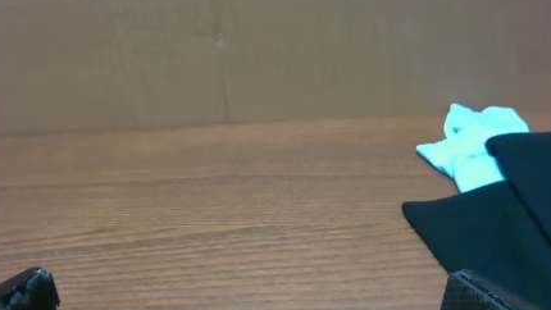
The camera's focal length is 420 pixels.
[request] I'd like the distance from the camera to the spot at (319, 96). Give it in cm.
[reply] Roughly 61.5 centimeters.
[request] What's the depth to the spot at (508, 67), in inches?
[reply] Roughly 23.0 inches.
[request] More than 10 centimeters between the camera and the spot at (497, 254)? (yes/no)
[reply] Yes.
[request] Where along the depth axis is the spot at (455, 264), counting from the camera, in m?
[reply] Roughly 0.349 meters.
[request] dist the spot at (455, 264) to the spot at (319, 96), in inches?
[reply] Roughly 12.9 inches.
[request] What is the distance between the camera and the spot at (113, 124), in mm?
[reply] Roughly 652 millimeters.
